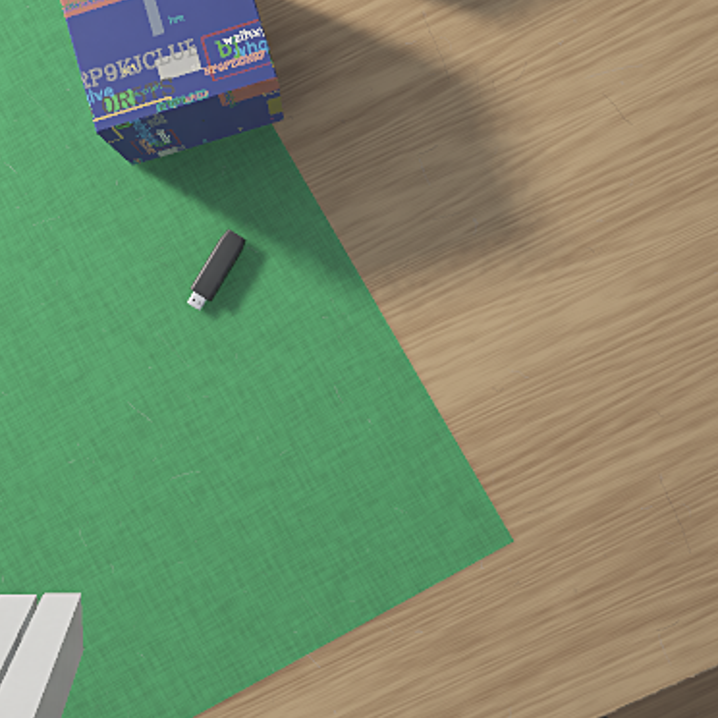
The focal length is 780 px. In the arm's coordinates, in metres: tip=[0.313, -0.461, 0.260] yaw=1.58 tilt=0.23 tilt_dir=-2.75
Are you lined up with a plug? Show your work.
Plug: pixel (217, 269)
Going straight down, the gripper lands at: (238, 411)
Error right in the picture ≈ -0.009 m
Error up in the picture ≈ 0.075 m
Picture right, in the arm's axes = (cos(yaw), sin(yaw)) = (cos(1.58), sin(1.58)) = (-0.009, 1.000)
Picture up, in the arm's axes = (-sin(yaw), cos(yaw)) = (-1.000, -0.009)
Move = error right × picture right + error up × picture up = -0.009 × (-0.009, 1.000) + 0.075 × (-1.000, -0.009) = (-0.075, -0.010) m
New position = tip + move = (0.313, -0.461) + (-0.075, -0.010) = (0.238, -0.471) m
Distance to move = √((-0.075)² + (-0.010)²) = 0.076 m
Lined up (within 0.02 m)? 0.076 ≥ 0.02, so no
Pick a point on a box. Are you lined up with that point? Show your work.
Box: pixel (170, 41)
Going straight down, the gripper lands at: (238, 411)
Error right in the picture ≈ -0.021 m
Error up in the picture ≈ 0.173 m
Picture right, in the arm's axes = (cos(yaw), sin(yaw)) = (cos(1.58), sin(1.58)) = (-0.009, 1.000)
Picture up, in the arm's axes = (-sin(yaw), cos(yaw)) = (-1.000, -0.009)
Move = error right × picture right + error up × picture up = -0.021 × (-0.009, 1.000) + 0.173 × (-1.000, -0.009) = (-0.173, -0.023) m
New position = tip + move = (0.313, -0.461) + (-0.173, -0.023) = (0.140, -0.484) m
Distance to move = √((-0.173)² + (-0.023)²) = 0.175 m
Lined up (within 0.02 m)? 0.175 ≥ 0.02, so no
